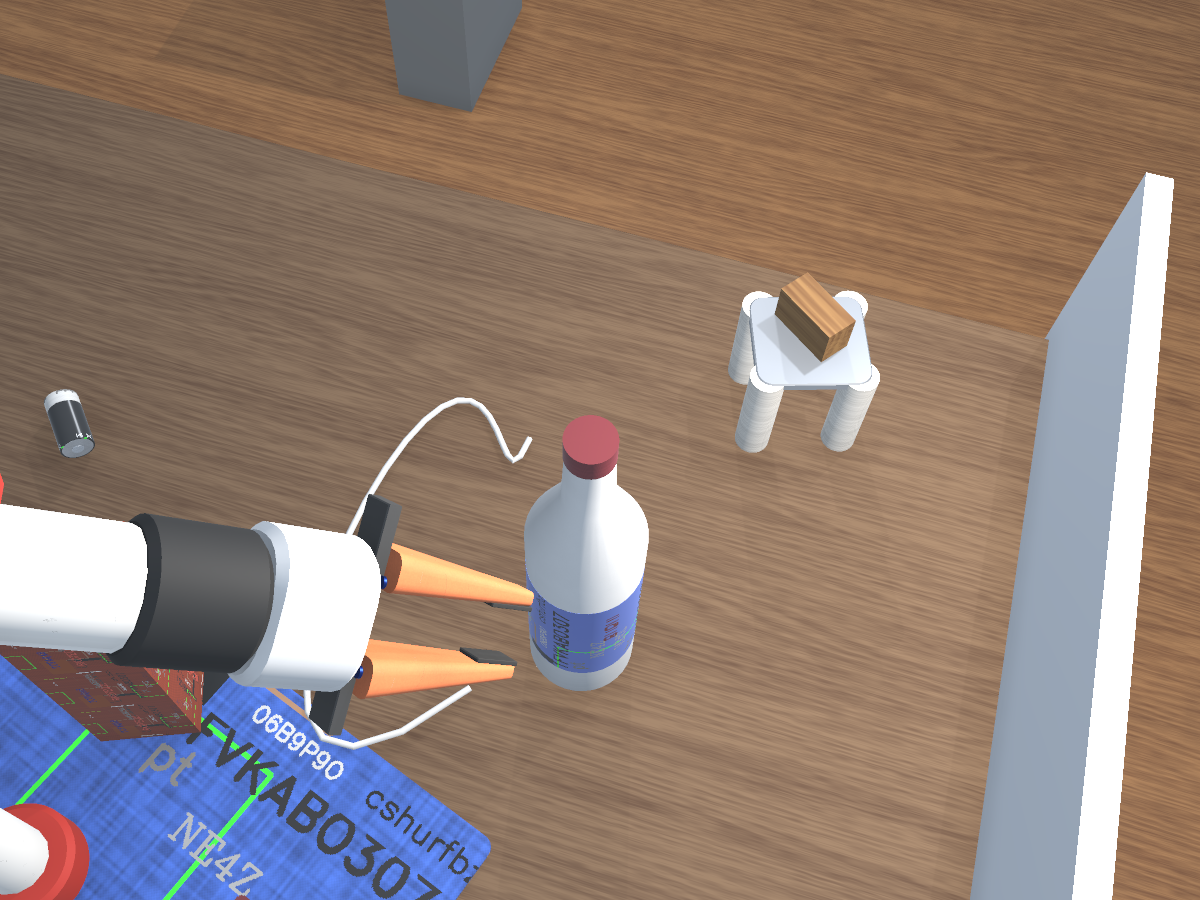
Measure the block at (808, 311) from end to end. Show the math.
Real size ≈ 6.3 cm
Opposite edges: (784, 287), (843, 346)
Apparent size = √((843 - 784)² + (346 - 287)²) = 83 px
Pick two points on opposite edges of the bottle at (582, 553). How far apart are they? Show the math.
Real size ≈ 7.2 cm
Opposite edges: (525, 553), (646, 553)
Apparent size = 646 - 525 = 121 px
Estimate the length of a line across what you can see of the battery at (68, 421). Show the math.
Real size ≈ 5.7 cm
Opposite edges: (57, 390), (80, 456)
Apparent size = √((80 - 57)² + (456 - 390)²) = 70 px
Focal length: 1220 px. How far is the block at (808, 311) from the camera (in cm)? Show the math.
Distance from the camera = focal length · real size / apparent size = 1220 · 6.3 / 83 = 92.6 cm
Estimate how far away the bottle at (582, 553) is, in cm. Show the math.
Distance from the camera = focal length · real size / apparent size = 1220 · 7.2 / 121 = 72.6 cm
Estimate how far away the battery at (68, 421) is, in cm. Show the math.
Distance from the camera = focal length · real size / apparent size = 1220 · 5.7 / 70 = 99.3 cm
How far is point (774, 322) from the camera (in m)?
0.94
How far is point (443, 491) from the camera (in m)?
0.96
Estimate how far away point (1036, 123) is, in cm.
230.4
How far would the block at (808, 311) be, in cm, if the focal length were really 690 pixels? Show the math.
Distance from the camera = focal length · real size / apparent size = 690 · 6.3 / 83 = 52.4 cm
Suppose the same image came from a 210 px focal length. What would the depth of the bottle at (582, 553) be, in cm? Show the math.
Distance from the camera = focal length · real size / apparent size = 210 · 7.2 / 121 = 12.5 cm
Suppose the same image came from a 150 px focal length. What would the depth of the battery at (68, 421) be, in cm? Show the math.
Distance from the camera = focal length · real size / apparent size = 150 · 5.7 / 70 = 12.2 cm
